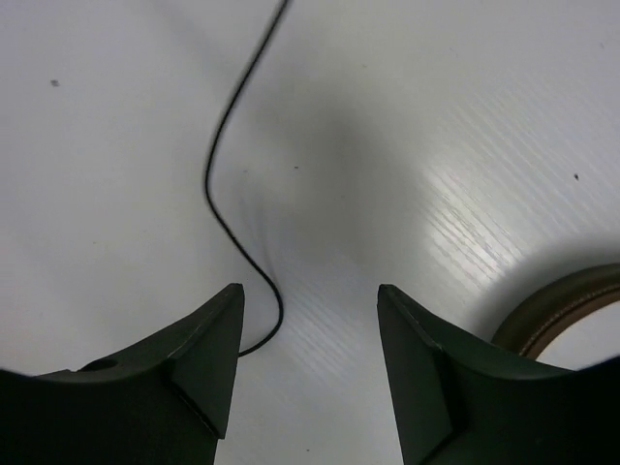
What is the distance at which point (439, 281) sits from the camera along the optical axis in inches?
7.65

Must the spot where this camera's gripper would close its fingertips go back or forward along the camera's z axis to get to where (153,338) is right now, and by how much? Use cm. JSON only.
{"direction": "back", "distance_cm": 5.7}

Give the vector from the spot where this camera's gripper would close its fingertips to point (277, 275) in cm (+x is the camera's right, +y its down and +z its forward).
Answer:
(-1.9, -0.1, 6.0)

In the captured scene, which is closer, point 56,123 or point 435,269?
point 435,269

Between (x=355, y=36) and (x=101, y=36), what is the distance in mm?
139

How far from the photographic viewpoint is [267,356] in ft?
0.71

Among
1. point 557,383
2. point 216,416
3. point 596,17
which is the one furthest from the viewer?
point 596,17

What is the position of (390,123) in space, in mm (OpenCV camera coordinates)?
(36, -56, 187)

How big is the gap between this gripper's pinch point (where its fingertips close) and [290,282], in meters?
0.06

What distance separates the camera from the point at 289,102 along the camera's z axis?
194mm

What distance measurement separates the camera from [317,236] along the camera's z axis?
0.662 ft

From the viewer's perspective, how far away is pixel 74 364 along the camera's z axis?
0.24 metres

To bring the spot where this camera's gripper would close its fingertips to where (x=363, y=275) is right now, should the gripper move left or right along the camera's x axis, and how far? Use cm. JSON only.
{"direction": "right", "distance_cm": 2.7}

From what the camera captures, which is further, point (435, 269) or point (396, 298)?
point (435, 269)

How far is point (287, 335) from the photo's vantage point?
8.39 inches

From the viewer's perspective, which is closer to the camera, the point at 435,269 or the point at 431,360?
the point at 431,360

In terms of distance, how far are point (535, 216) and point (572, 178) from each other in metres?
0.02

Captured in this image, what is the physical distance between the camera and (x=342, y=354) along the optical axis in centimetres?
20.9

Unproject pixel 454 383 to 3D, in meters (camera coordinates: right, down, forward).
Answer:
(0.025, 0.027, 0.069)

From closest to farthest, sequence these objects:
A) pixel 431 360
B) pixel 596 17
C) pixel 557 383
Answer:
pixel 557 383 < pixel 431 360 < pixel 596 17

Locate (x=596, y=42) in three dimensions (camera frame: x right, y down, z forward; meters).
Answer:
(0.124, -0.087, 0.167)

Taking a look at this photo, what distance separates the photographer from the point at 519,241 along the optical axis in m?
0.18

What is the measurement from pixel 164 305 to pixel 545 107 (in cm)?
22.6

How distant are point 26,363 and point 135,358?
23.8 cm

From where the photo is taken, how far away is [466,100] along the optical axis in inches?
7.07

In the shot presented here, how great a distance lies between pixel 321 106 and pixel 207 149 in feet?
0.21

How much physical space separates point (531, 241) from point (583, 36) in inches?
3.70
